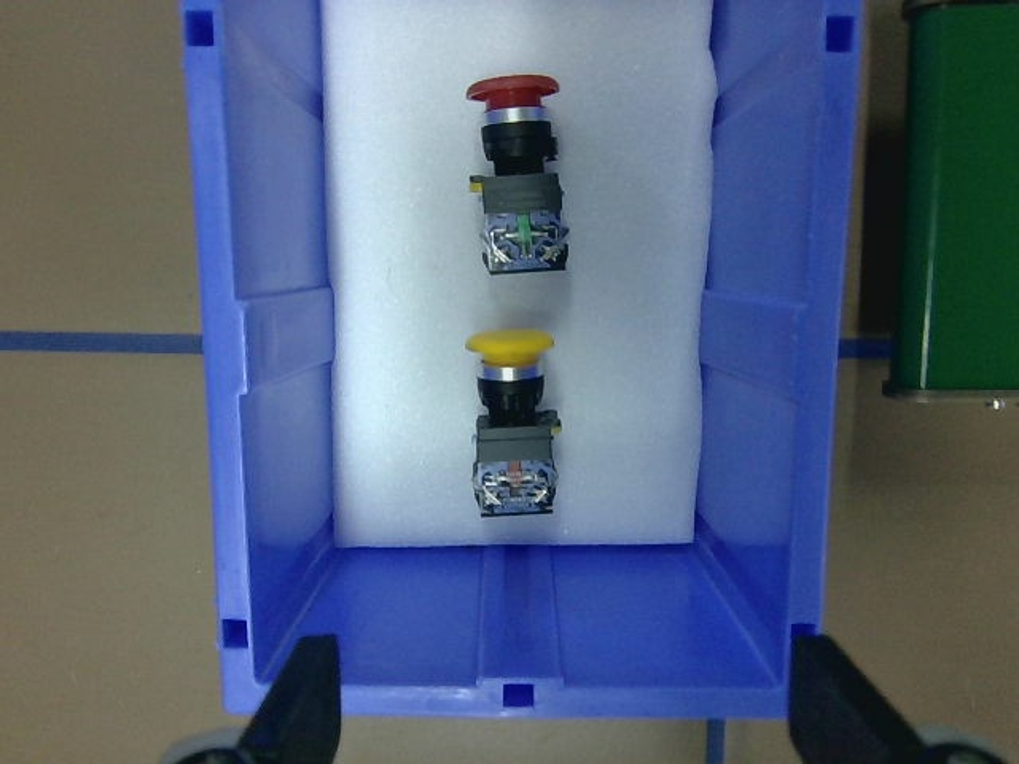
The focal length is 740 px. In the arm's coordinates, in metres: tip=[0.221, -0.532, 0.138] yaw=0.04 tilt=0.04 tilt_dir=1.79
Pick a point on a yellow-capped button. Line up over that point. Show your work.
Yellow-capped button: at (503, 346)
Where the gripper would land: (550, 504)
Offset right in the image ≈ -0.016 m
Offset up in the image ≈ 0.065 m
Image right, in the arm's axes = (cos(yaw), sin(yaw)) = (cos(0.04), sin(0.04)) = (0.999, 0.040)
Image up, in the arm's axes = (-sin(yaw), cos(yaw)) = (-0.040, 0.999)
Move = offset right × image right + offset up × image up = -0.016 × (0.999, 0.040) + 0.065 × (-0.040, 0.999) = (-0.019, 0.064) m
Target = tip + move = (0.221, -0.532) + (-0.019, 0.064) = (0.202, -0.468) m
Length of the move = √((-0.019)² + 0.064²) = 0.067 m
Lined up already (within 0.02 m)? 0.067 ≥ 0.02, so no
